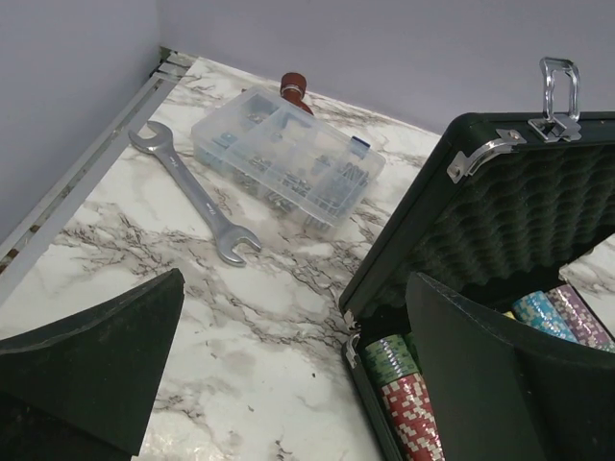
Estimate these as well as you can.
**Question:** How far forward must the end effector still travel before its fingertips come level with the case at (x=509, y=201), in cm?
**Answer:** Approximately 10.1 cm.

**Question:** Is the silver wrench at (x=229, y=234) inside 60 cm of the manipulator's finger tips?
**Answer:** Yes.

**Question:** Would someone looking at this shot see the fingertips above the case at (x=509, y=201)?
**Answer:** No.

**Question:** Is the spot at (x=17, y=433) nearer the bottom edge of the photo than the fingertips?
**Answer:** Yes.

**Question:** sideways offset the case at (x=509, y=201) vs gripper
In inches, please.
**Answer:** Right 5.7 in.

